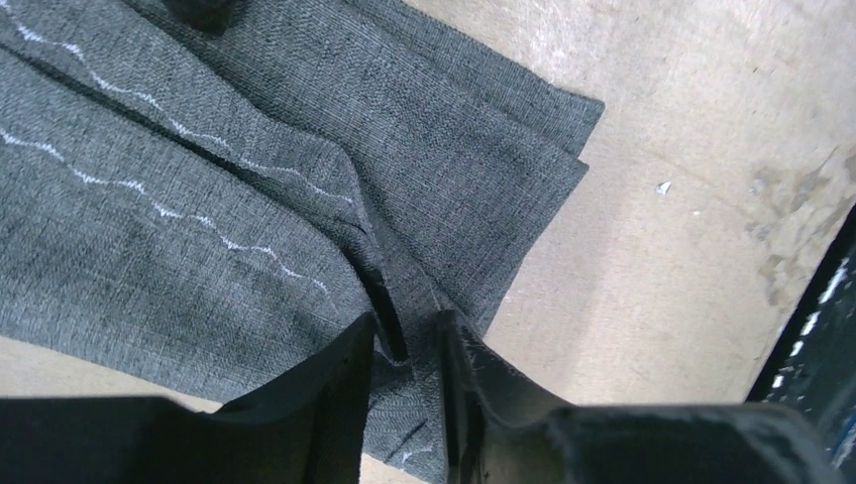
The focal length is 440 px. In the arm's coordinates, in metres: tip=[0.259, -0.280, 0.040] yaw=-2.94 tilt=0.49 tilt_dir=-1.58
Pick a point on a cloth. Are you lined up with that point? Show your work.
Cloth: at (304, 170)
Going straight down, the gripper lands at: (411, 319)
Offset right in the image ≈ -0.034 m
Offset up in the image ≈ 0.050 m
Image right, in the arm's axes = (cos(yaw), sin(yaw)) = (cos(-2.94), sin(-2.94)) = (-0.980, -0.200)
Image up, in the arm's axes = (-sin(yaw), cos(yaw)) = (0.200, -0.980)
Move = offset right · image right + offset up · image up = -0.034 · (-0.980, -0.200) + 0.050 · (0.200, -0.980) = (0.043, -0.042) m
New position = tip + move = (0.259, -0.280) + (0.043, -0.042) = (0.302, -0.322) m
Distance to move = √(0.043² + (-0.042)²) = 0.060 m
Lined up (within 0.02 m)? 0.060 ≥ 0.02, so no
